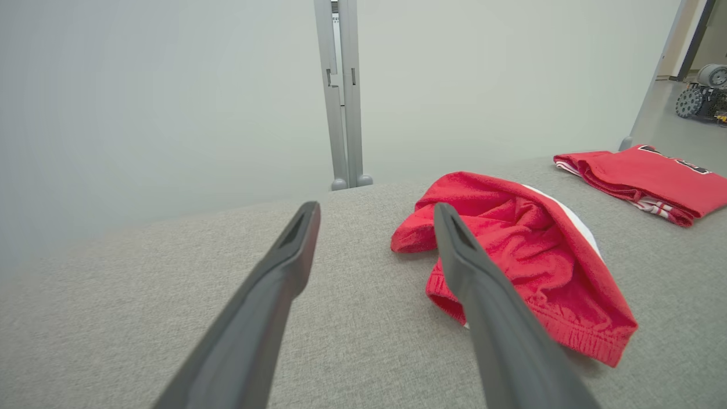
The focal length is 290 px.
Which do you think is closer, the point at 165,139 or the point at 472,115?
the point at 165,139

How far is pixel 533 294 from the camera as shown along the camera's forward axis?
188 millimetres

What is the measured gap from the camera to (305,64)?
578mm

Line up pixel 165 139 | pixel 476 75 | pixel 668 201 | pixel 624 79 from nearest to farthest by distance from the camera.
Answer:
pixel 668 201 < pixel 165 139 < pixel 476 75 < pixel 624 79

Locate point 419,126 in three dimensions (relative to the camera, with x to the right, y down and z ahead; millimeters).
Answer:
(144, -200, 716)

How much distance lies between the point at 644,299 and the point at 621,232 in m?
0.10

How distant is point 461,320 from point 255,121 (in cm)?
57.1

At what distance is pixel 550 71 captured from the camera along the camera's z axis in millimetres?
724

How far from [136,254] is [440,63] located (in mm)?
669

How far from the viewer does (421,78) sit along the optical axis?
0.65 metres

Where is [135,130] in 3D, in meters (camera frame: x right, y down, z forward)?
(-0.467, -0.152, 0.562)

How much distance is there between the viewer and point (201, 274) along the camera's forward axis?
0.926 feet

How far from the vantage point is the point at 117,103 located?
0.53 m

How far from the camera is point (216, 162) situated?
637 millimetres

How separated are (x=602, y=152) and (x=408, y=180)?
0.32 m

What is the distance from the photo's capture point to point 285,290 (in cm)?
7.5

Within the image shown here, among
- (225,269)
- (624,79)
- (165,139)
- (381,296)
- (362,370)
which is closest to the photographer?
(362,370)

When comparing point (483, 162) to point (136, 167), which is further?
point (483, 162)

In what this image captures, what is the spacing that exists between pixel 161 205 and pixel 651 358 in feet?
2.74

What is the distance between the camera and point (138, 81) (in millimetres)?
519

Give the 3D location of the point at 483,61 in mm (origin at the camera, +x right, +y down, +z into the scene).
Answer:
(291, -347, 665)

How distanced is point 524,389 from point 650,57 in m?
1.19

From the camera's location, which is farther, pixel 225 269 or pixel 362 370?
pixel 225 269
